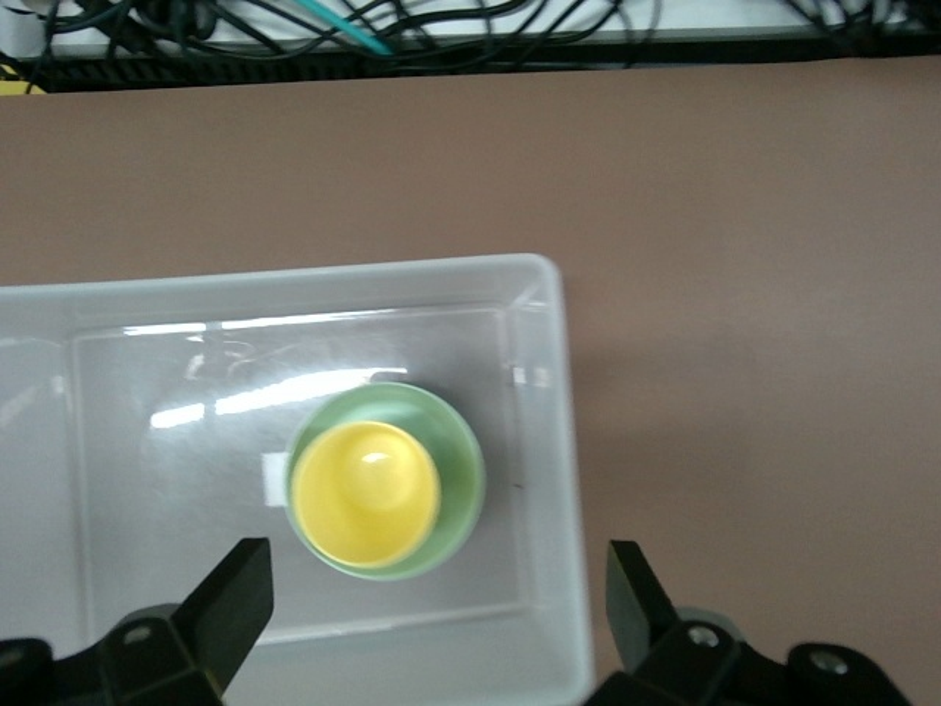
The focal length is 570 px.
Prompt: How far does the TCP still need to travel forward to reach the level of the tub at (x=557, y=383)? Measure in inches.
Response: 5.7 inches

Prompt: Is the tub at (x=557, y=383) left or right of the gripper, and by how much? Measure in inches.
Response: 2.1 inches right

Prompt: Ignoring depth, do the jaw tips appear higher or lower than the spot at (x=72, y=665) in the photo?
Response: Higher

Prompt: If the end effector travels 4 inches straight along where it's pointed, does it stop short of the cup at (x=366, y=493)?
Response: Yep

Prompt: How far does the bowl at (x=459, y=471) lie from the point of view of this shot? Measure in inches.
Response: 13.7 inches

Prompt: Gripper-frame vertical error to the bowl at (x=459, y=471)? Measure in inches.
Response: 0.9 inches down

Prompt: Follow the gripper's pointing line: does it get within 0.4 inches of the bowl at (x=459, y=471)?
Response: Nope

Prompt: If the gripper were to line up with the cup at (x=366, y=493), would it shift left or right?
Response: Left

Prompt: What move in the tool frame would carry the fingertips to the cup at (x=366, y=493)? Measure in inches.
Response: 2.2 inches left, 1.3 inches down and 7.0 inches forward

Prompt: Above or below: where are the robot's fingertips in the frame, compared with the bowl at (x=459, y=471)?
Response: Below

